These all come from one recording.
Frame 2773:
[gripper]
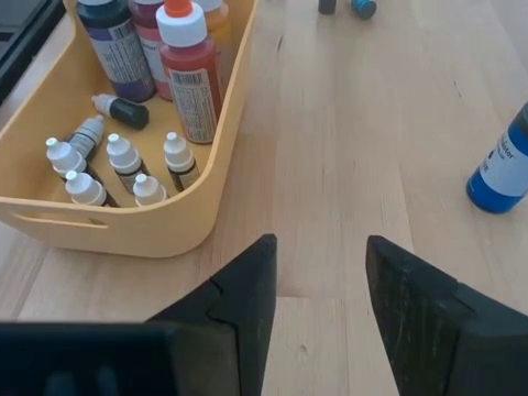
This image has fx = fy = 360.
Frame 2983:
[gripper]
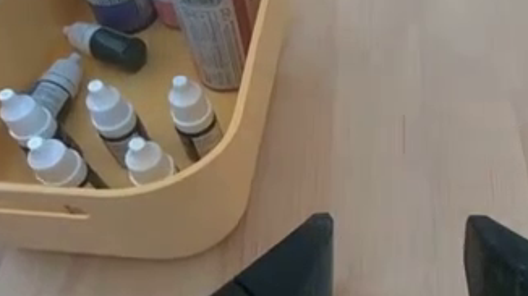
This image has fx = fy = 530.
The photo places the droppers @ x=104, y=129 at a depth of 23.4 cm.
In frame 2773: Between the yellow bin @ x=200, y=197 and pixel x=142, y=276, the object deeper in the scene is pixel x=142, y=276.
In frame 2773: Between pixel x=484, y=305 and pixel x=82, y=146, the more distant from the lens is pixel x=82, y=146.
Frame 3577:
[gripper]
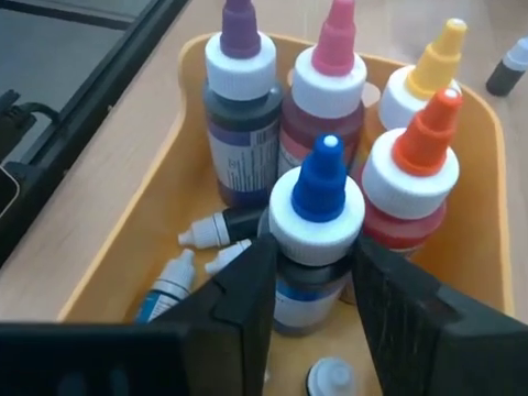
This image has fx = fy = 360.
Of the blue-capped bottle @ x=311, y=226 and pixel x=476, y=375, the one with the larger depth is the blue-capped bottle @ x=311, y=226.
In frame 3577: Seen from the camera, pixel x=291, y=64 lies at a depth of 17.1 cm.
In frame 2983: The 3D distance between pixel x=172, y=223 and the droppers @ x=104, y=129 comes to 6.8 cm.
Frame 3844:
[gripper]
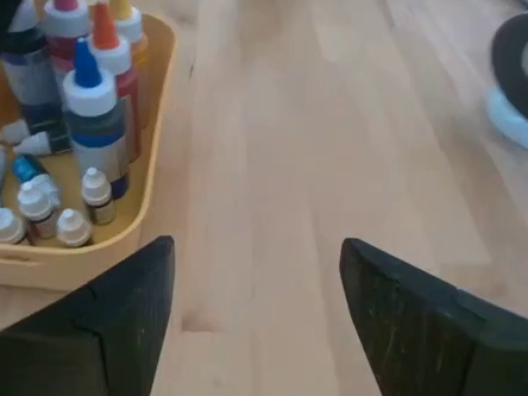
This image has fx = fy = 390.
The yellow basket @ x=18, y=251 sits 15.5 cm from the camera.
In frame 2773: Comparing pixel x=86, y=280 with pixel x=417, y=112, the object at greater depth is pixel x=417, y=112.
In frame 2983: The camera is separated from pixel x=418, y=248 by 21.6 cm.
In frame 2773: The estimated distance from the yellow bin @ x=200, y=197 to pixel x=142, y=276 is 8.1 cm.
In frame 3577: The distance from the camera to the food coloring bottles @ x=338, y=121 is 13.1 cm.
